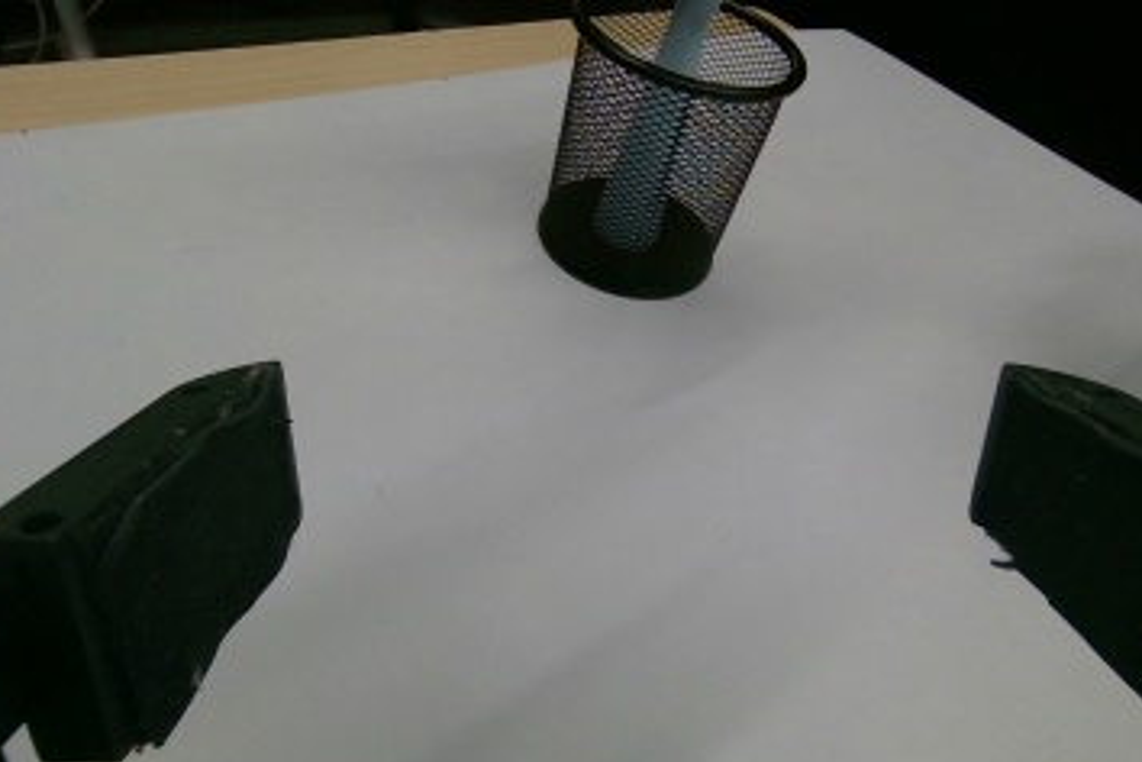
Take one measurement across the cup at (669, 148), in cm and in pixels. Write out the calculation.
Physical size ≈ 7.5 cm
Edges: (562, 132), (754, 162)
Size in the image = sqrt((754 - 562)^2 + (162 - 132)^2) = 194 px
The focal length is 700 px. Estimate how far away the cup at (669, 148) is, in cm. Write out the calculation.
Distance from the camera = focal length * physical size / size in the image = 700 * 7.5 / 194 = 27.1 cm
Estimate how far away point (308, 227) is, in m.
0.290
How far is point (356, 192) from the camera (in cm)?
31.2
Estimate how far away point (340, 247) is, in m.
0.286
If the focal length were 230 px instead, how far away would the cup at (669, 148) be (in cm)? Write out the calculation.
Distance from the camera = focal length * physical size / size in the image = 230 * 7.5 / 194 = 8.9 cm
